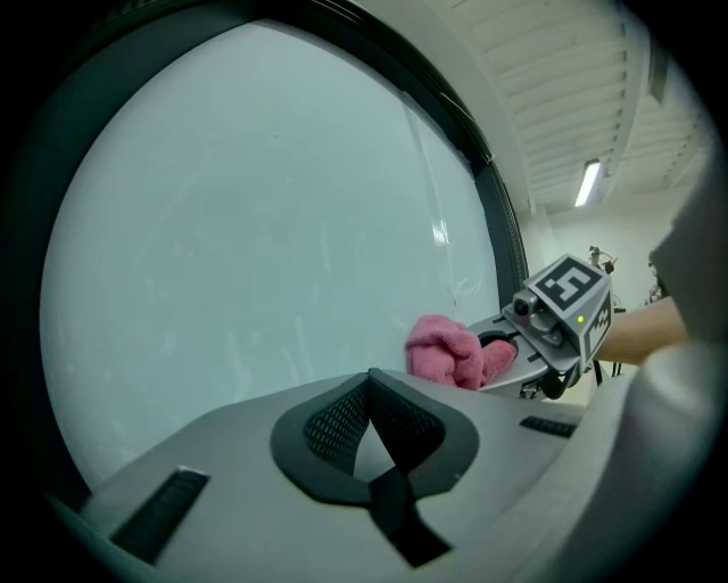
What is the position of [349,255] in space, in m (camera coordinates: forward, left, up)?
(0.137, 0.014, 0.027)

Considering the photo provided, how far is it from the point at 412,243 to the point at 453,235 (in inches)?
5.57

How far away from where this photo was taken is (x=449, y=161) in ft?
1.252

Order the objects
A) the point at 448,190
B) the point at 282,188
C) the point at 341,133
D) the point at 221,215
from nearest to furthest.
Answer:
1. the point at 221,215
2. the point at 282,188
3. the point at 341,133
4. the point at 448,190

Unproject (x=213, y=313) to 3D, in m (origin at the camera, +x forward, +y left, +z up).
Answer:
(0.074, 0.083, -0.013)

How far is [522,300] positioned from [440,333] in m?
0.098

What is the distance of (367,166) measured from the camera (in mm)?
166

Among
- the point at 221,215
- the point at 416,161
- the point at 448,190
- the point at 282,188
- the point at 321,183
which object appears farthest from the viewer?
the point at 448,190

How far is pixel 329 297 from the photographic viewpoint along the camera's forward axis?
0.398 ft

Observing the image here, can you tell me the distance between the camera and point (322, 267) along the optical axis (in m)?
0.121

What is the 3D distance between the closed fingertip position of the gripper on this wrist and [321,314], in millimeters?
54

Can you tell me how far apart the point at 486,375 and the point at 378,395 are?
4.03 inches

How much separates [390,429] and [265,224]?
0.148 meters

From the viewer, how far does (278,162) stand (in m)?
0.104

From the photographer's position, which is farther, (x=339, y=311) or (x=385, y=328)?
(x=385, y=328)

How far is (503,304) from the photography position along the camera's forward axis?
48.0 centimetres

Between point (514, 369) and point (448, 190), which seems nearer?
point (514, 369)

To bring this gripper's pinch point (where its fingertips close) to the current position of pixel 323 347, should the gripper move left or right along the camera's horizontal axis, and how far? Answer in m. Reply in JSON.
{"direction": "left", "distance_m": 0.038}

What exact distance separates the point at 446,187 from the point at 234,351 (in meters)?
0.416

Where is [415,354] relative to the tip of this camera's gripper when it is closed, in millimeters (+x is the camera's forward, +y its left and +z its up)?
(46, -39, -10)

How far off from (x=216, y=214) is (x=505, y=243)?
2.280 ft

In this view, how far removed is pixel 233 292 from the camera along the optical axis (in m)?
0.082

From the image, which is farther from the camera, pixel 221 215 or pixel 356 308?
pixel 356 308

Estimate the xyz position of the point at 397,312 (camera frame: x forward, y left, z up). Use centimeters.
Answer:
(16.5, -3.0, -2.3)

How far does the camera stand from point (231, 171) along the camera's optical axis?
83mm

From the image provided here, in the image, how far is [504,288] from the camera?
1.577ft

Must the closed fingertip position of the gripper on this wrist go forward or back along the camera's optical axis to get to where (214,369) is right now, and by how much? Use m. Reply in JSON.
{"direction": "back", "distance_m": 0.041}
